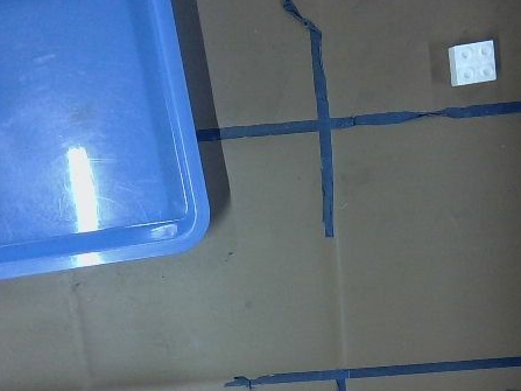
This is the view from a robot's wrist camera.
Q1. What's the spatial distance between the white block at (472, 58) and the blue tray at (61, 154)? (Unit: inches) No need to be exact.
A1. 14 inches.

Q2. Does a 3 inches opening suffice to grasp the white block at (472, 58) across its width?
A2. Yes.

